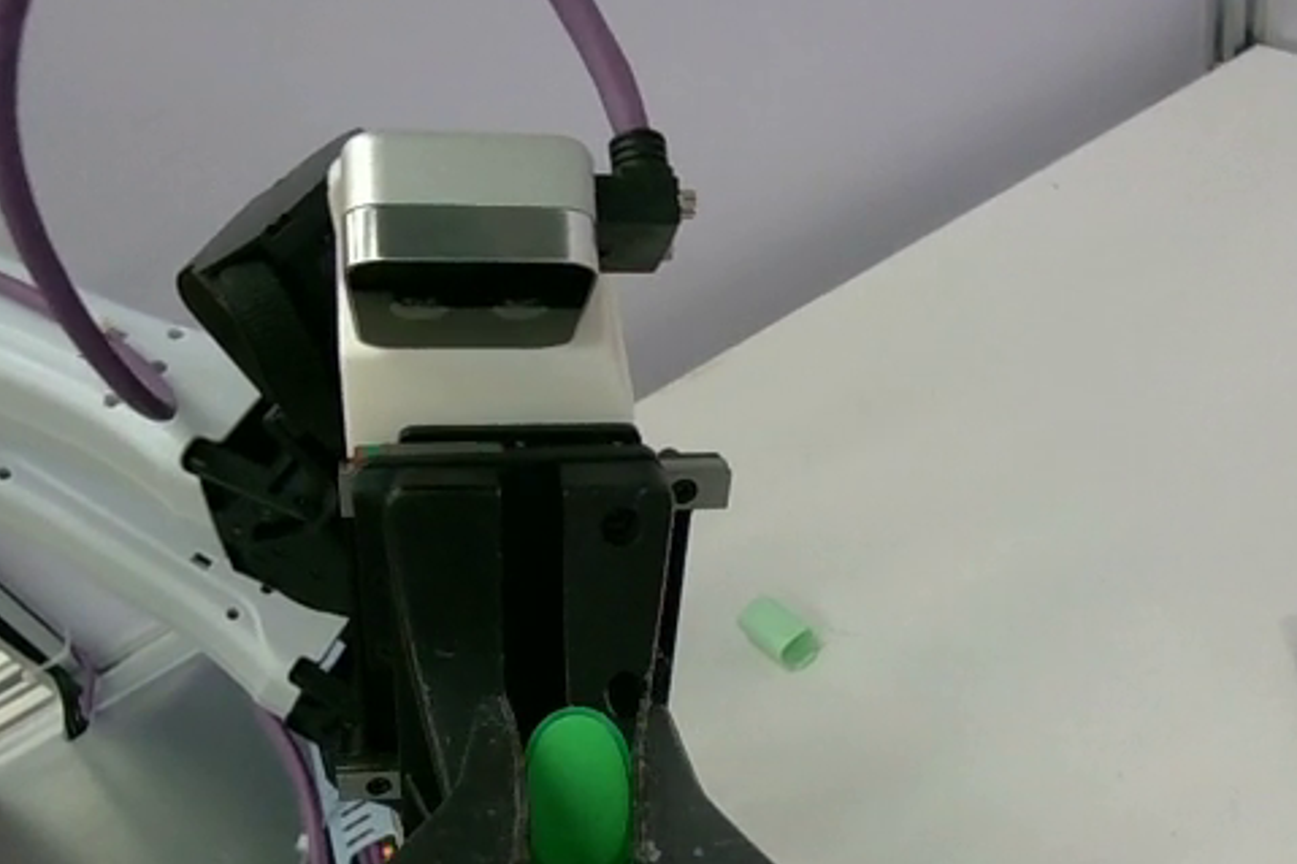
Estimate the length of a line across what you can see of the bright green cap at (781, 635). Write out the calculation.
Actual size ≈ 4.5 cm
Edge pixels: (750, 603), (809, 663)
Size in pixels = √((809 − 750)² + (663 − 603)²) = 84 px
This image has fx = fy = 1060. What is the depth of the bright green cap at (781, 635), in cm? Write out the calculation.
Distance = focal length × actual size ÷ size in pixels = 1060 × 4.5 ÷ 84 = 56.8 cm
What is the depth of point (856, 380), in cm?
69.1
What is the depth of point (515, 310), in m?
0.190
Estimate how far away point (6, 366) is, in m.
0.362
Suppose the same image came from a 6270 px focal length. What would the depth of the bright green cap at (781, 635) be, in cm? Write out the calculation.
Distance = focal length × actual size ÷ size in pixels = 6270 × 4.5 ÷ 84 = 335.9 cm
